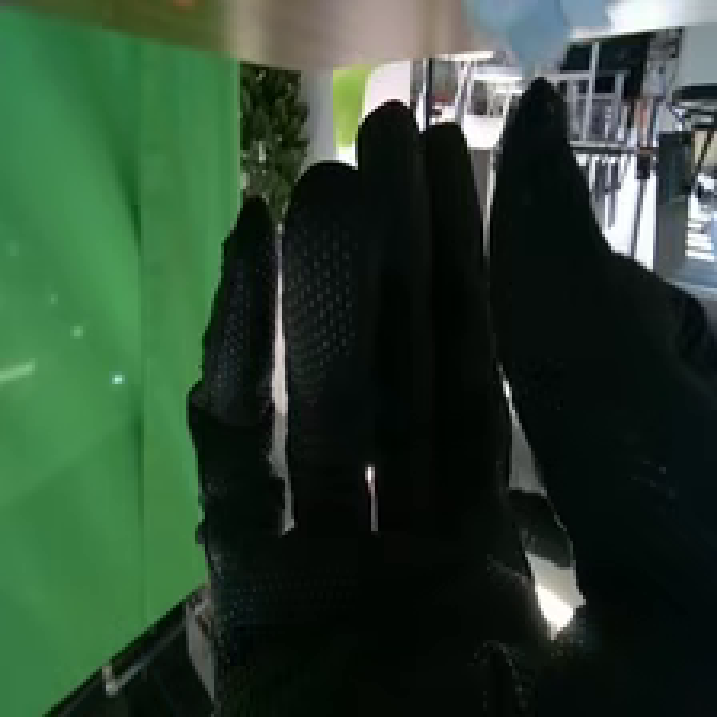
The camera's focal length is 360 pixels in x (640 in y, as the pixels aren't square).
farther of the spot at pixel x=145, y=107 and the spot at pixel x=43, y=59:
The spot at pixel x=145, y=107.
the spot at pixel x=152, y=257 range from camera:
1.096 meters.
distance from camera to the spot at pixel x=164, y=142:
1.070 meters.
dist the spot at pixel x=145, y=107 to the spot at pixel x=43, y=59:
0.218 meters.
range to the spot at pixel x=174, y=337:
1.178 meters.
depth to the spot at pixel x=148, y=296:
1.105 meters.
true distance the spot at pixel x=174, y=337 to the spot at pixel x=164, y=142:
0.343 meters.
